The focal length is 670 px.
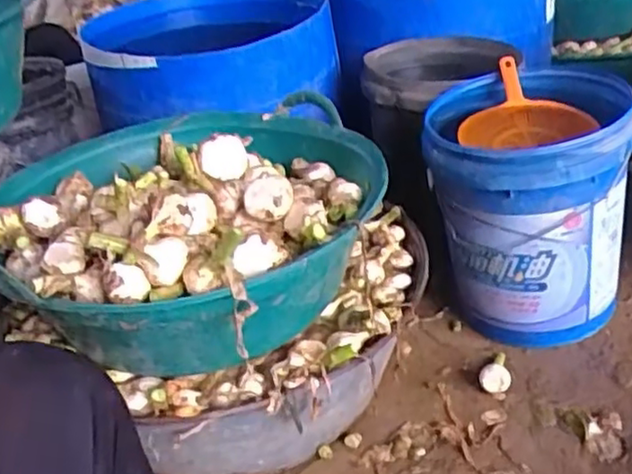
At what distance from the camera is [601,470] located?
3.014 feet

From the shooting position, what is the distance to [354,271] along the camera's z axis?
1.024 m

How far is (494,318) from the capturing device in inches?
45.50

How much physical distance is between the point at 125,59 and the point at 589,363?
1002 mm

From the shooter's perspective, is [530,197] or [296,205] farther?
[530,197]

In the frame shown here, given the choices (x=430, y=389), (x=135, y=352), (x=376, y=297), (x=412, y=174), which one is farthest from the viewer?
(x=412, y=174)

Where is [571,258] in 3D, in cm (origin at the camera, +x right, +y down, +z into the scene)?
(39.3, 3.4, 103.2)

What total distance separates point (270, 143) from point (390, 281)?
324 millimetres

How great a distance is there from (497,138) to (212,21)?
124.3cm

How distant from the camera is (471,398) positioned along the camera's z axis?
1.063 metres

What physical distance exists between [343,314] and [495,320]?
356 millimetres

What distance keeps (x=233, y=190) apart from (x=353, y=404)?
35.9 centimetres

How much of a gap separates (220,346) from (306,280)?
0.432 ft

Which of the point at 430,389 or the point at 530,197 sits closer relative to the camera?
the point at 530,197

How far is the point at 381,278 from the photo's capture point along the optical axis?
103.6cm

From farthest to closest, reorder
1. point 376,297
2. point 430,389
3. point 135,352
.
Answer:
point 430,389, point 376,297, point 135,352

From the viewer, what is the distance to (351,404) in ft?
3.151

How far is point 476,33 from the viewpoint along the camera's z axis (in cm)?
155.3

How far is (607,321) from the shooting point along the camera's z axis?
115.1 centimetres

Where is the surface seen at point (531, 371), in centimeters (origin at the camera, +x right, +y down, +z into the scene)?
(35.5, 22.1, 110.3)

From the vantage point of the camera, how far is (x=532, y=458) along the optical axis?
3.123 feet

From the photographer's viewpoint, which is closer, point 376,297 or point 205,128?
point 376,297

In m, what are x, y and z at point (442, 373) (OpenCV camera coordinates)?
(0.210, 0.228, 1.119)
